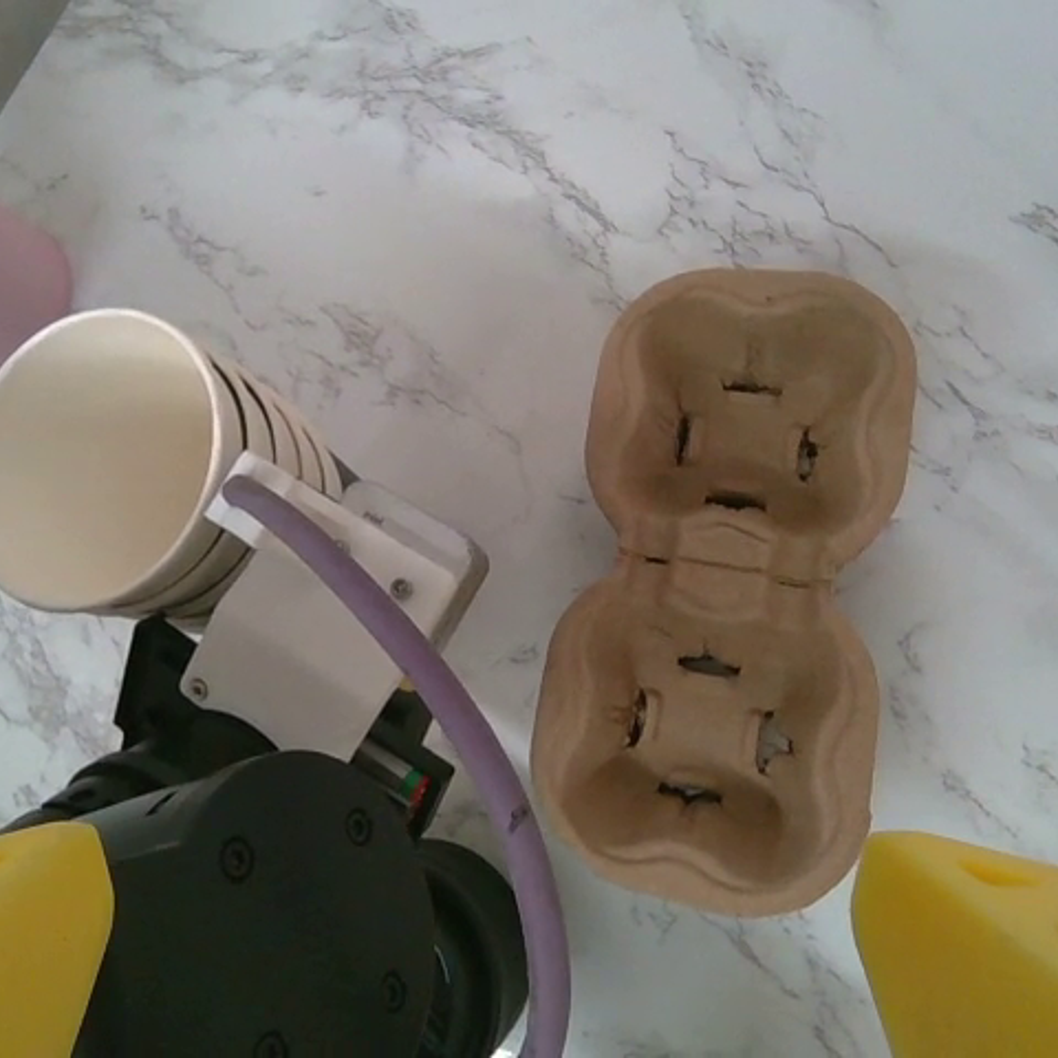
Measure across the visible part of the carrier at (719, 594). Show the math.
True size ≈ 21.5 cm
Edge pixels: (686, 904), (755, 269)
Apparent size = √((755 − 686)² + (904 − 269)²) = 639 px
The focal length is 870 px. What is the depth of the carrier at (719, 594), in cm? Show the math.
Depth = focal length × true size ÷ apparent size = 870 × 21.5 ÷ 639 = 29.3 cm
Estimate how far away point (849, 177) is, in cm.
37.4
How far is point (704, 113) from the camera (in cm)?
40.0
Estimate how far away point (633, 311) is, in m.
0.316
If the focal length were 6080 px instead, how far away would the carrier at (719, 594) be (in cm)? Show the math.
Depth = focal length × true size ÷ apparent size = 6080 × 21.5 ÷ 639 = 204.6 cm
